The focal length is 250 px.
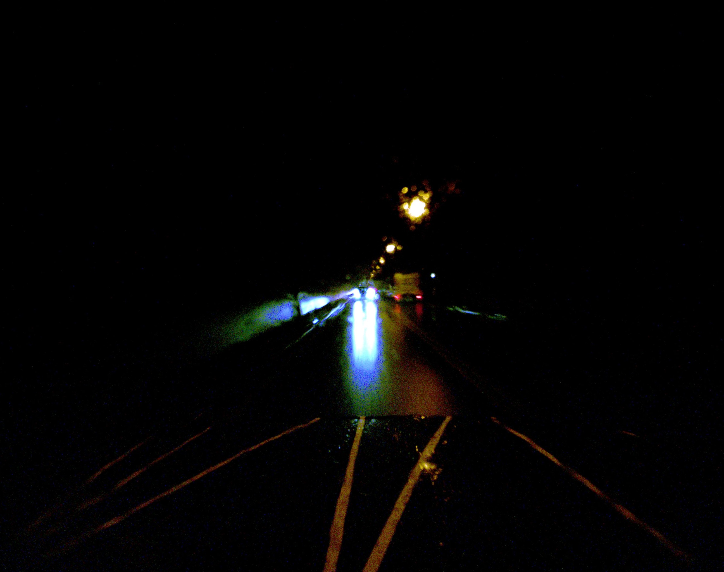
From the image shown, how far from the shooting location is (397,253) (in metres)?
26.2

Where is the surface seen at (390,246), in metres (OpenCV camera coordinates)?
(2.30, -3.60, 21.84)

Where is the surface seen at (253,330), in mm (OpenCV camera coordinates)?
(-3213, 1201, 7405)

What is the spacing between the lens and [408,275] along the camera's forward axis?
19265mm

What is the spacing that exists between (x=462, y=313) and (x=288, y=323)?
30.9 ft

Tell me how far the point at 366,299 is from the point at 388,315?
13582 millimetres

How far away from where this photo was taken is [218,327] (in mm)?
5744

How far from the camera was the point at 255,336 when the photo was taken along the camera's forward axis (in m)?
7.42

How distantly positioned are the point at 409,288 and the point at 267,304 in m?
12.4

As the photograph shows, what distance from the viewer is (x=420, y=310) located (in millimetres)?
19340

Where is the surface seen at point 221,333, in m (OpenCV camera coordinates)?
(-3.24, 1.01, 5.81)

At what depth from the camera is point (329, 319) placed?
1353 centimetres

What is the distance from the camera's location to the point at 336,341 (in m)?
8.06

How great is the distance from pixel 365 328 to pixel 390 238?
9408 mm

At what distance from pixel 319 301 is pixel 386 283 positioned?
203 inches

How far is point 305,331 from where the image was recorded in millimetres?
9104

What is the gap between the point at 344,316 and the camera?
14.7 m
